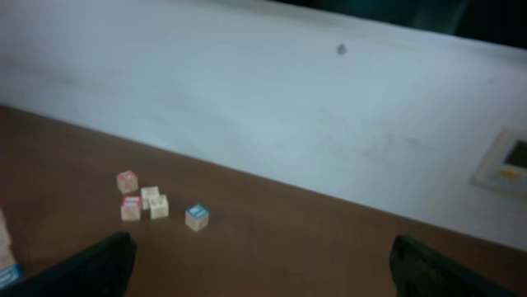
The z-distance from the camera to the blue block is 48.0 cm.
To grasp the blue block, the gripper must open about 4.3 cm.
